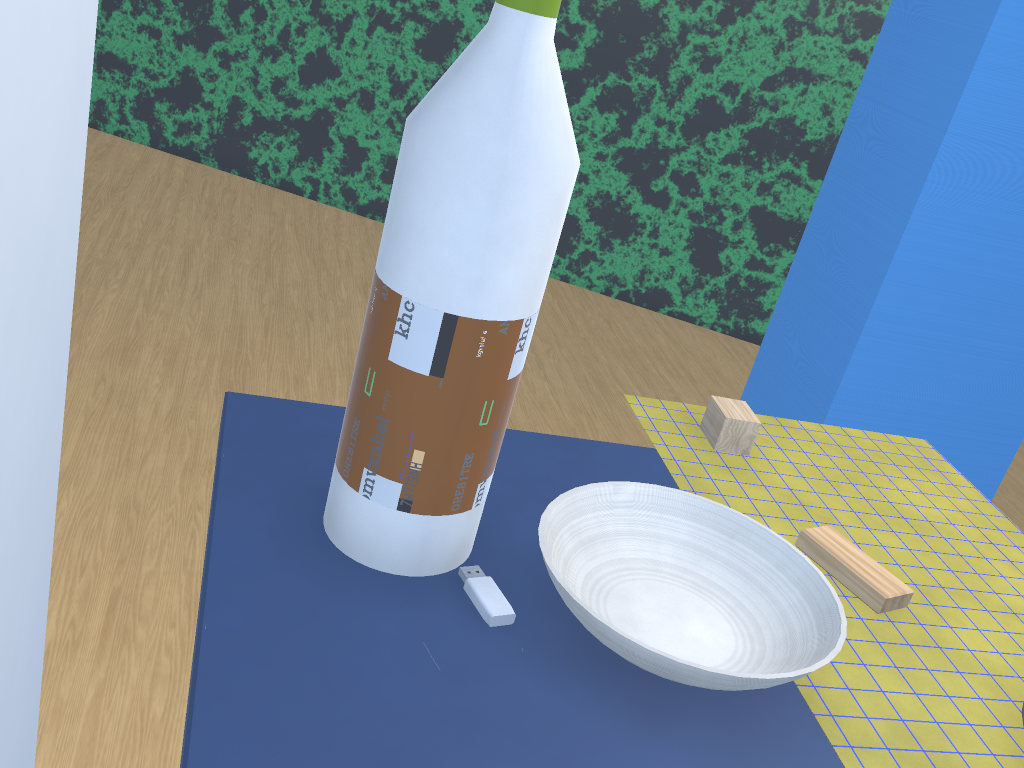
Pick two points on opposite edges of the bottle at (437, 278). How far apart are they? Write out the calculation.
Physical span ≈ 8.5 cm
Edge pixels: (376, 266), (541, 300)
Span in the image = √((541 − 376)² + (300 − 266)²) = 168 px
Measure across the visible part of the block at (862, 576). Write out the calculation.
Physical span ≈ 7.8 cm
Edge pixels: (803, 529), (902, 607)
Span in the image = √((902 − 803)² + (607 − 529)²) = 126 px
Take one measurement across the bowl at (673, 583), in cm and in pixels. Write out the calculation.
Physical span ≈ 16.8 cm
Edge pixels: (538, 529), (840, 650)
Span in the image = √((840 − 538)² + (650 − 529)²) = 325 px
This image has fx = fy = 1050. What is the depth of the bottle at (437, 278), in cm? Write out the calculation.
Distance from the camera = focal length × physical span / span in the image = 1050 × 8.5 / 168 = 53.1 cm
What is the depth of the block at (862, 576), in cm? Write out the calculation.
Distance from the camera = focal length × physical span / span in the image = 1050 × 7.8 / 126 = 65.0 cm
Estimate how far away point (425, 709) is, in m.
0.482
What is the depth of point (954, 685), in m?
0.608
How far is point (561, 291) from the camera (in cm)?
348.6
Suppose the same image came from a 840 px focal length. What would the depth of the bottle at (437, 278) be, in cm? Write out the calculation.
Distance from the camera = focal length × physical span / span in the image = 840 × 8.5 / 168 = 42.5 cm
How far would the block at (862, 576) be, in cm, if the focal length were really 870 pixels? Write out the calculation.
Distance from the camera = focal length × physical span / span in the image = 870 × 7.8 / 126 = 53.9 cm
